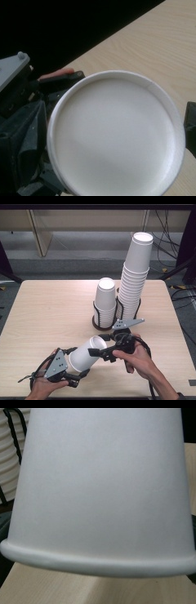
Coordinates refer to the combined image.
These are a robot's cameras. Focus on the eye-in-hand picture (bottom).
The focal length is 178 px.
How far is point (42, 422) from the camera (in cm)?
6.1
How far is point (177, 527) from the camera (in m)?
0.06
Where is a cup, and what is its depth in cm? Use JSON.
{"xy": [101, 490], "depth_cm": 5.3}
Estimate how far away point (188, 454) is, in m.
0.36
